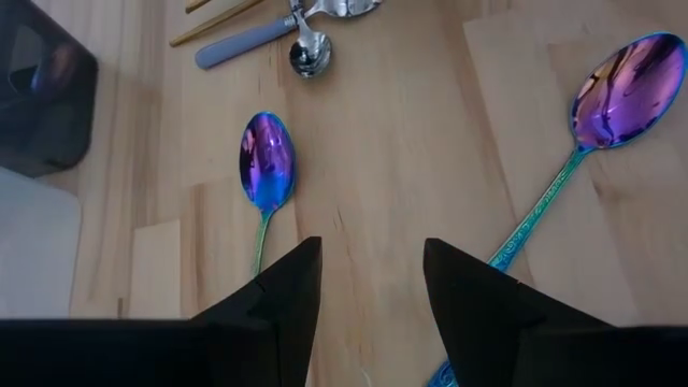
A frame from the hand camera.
Along the tool's up/down axis, how far is the lilac handle at (240, 43) from the gripper's pointing line (millimeters)?
Answer:
77 up
How much more forward travel do the fingers need to be level with the silver spoon at (312, 48) (millimeters)? Number only.
Answer:
185
Along the gripper's forward direction, how far do the fingertips have left to the lilac handle at (240, 43) (millimeters)? Number only.
Answer:
215
side-to-side offset of the silver spoon at (312, 48) from fingertips
(Unit: millimeters)
Answer:
36 to the left
How far is the lilac handle at (240, 43) laterally from where the fingertips are (millimeters)?
Answer:
98 to the left
